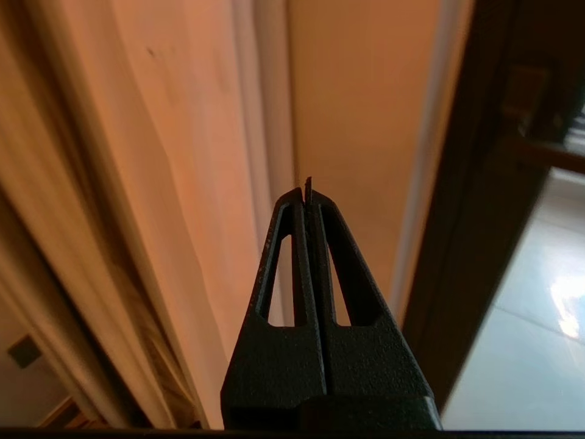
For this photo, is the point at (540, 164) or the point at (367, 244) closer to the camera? the point at (540, 164)
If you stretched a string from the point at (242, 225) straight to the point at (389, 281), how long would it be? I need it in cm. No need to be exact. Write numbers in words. twenty-six centimetres
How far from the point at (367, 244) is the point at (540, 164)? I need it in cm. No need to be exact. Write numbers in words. twenty-three centimetres
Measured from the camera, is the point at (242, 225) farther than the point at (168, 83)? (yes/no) yes
